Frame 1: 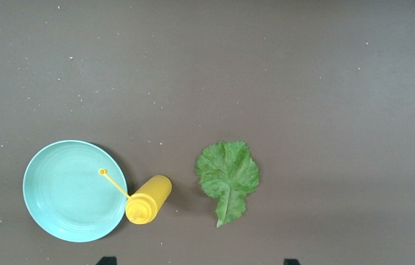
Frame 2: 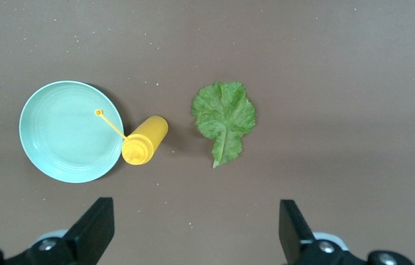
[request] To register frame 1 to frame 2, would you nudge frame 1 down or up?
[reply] Up
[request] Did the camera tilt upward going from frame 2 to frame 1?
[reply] Yes
